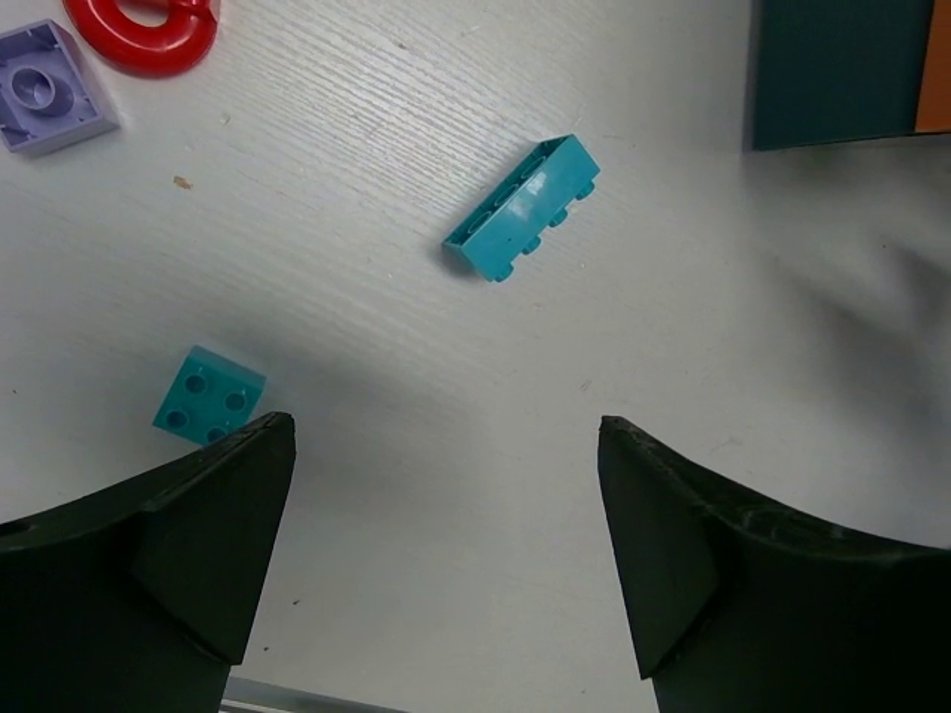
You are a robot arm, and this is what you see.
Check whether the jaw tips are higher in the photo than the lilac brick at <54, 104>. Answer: No
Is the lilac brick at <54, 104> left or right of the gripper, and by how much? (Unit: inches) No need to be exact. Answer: Left: 5 in
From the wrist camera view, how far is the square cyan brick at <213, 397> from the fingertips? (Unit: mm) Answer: 121 mm
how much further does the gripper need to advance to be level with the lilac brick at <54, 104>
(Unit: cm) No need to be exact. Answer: 10 cm
